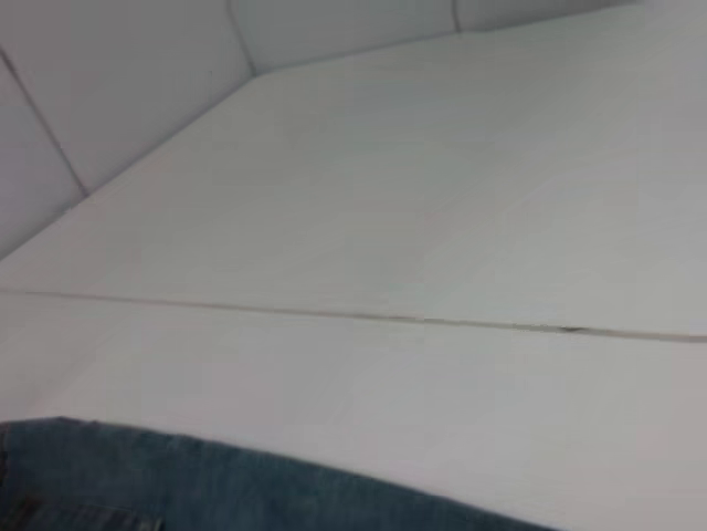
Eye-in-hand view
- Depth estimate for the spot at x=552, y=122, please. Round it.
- 58 centimetres.
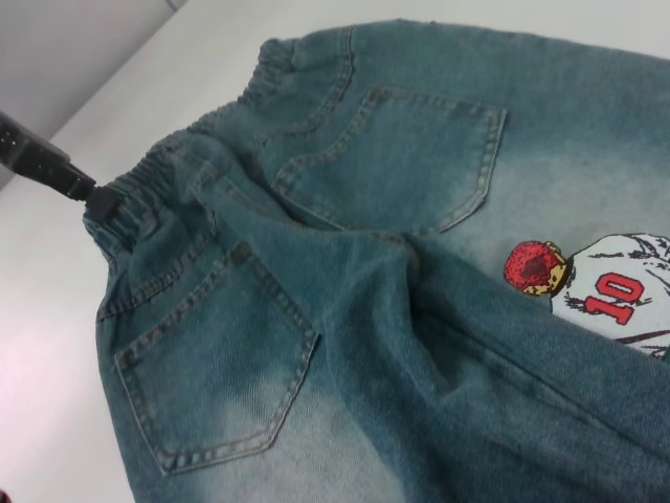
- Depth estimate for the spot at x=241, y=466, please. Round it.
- 32 centimetres.
